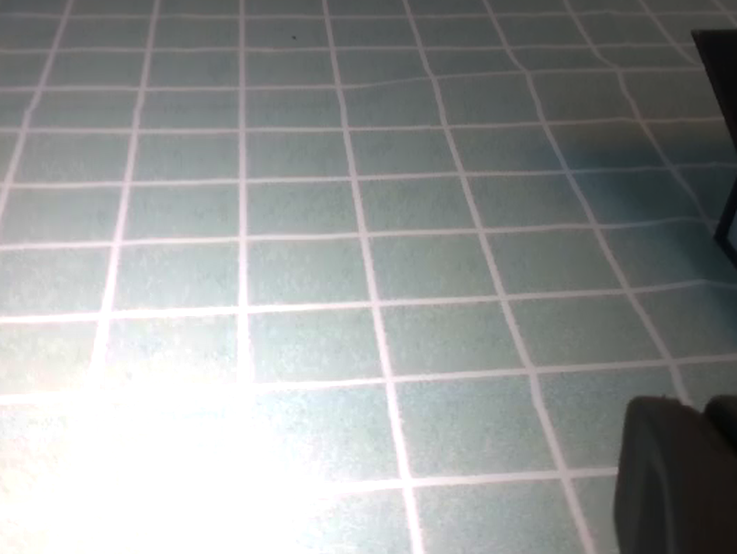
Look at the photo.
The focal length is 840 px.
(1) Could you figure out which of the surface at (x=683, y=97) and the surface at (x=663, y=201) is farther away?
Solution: surface at (x=683, y=97)
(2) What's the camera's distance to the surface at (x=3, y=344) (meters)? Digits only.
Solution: 0.290
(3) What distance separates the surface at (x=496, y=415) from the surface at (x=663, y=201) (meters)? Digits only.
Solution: 0.147
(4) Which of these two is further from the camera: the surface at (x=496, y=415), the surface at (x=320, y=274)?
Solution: surface at (x=320, y=274)
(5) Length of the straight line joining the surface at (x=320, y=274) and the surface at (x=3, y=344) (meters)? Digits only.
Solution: 0.113
